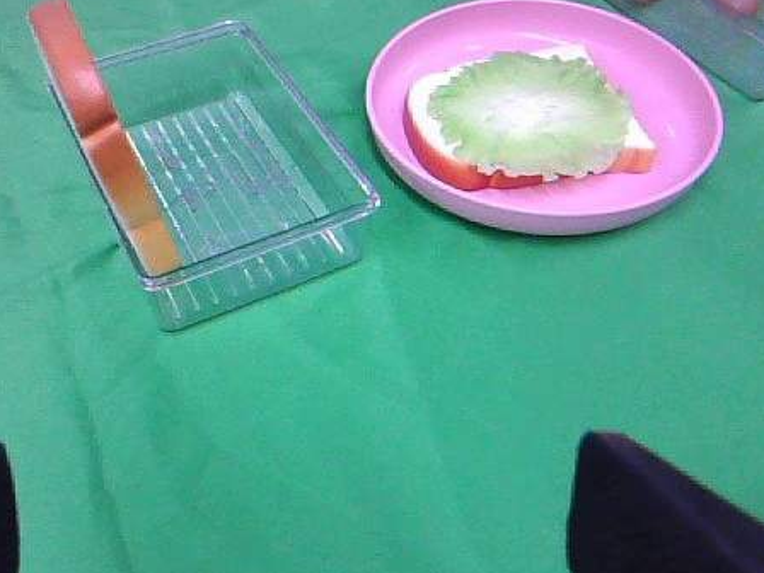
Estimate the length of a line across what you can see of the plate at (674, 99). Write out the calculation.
True size ≈ 20.8 cm
Edges: (369, 115), (722, 115)
Apparent size = 722 - 369 = 353 px
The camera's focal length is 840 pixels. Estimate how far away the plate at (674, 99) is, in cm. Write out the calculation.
Depth = focal length × true size / apparent size = 840 × 20.8 / 353 = 49.5 cm
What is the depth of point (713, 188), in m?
0.50
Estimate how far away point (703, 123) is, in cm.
50.7
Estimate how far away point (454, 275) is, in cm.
46.6
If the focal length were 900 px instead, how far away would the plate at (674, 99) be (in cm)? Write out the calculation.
Depth = focal length × true size / apparent size = 900 × 20.8 / 353 = 53.0 cm
